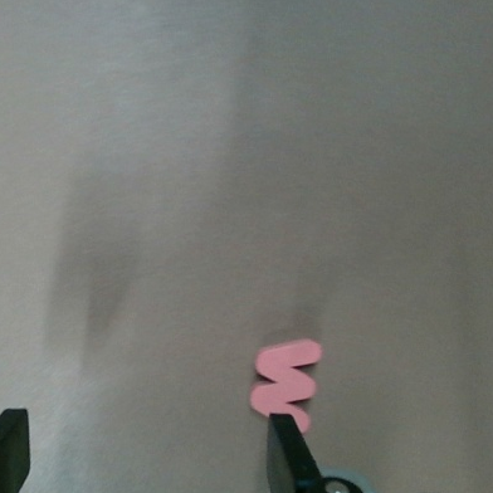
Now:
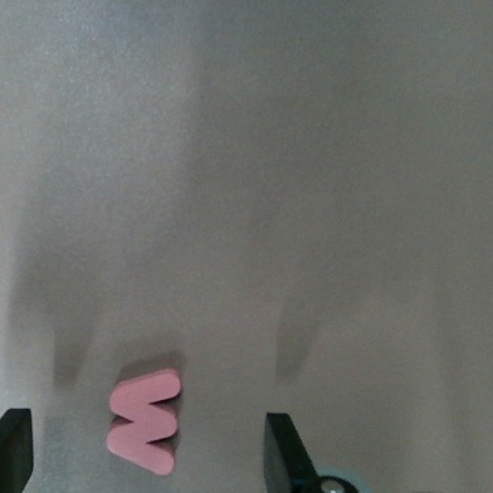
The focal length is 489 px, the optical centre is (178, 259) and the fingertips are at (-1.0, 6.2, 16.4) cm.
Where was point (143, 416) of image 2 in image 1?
[286, 378]
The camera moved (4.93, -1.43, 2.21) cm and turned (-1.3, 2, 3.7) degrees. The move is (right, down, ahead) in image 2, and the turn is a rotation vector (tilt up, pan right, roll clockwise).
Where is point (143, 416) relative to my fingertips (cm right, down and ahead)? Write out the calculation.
Same point in image 1: (286, 378)
Lens distortion: small
Corrected for the turn = (286, 378) rotated by (1.3, -2, -3.7) degrees = (275, 359)
Parallax in x = 275 - 143 = 132 px
Pixels from centre = 275 - 178 = 97 px
Depth = (focal length * move right - pixels from centre * move ahead) / parallax = (489 * 4.93 - 97 * 2.21) / 132 = (2410.77 - 214.37) / 132 = 2196.4 / 132 = 16.6 cm
Right of the camera = (x - centre x) * depth / focal length = (143 - 178) * 16.6 / 489 = -1.2 cm
Down from the camera = (y - centre y) * depth / focal length = (416 - 259) * 16.6 / 489 = 5.3 cm
From the fingertips = (right, down, depth) - fingertips = (-1.2, 5.3, 16.6) - (-1.0, 6.2, 16.4) = (-0.2, -0.9, 0.2) cm
Is that point where the fingertips would close? yes
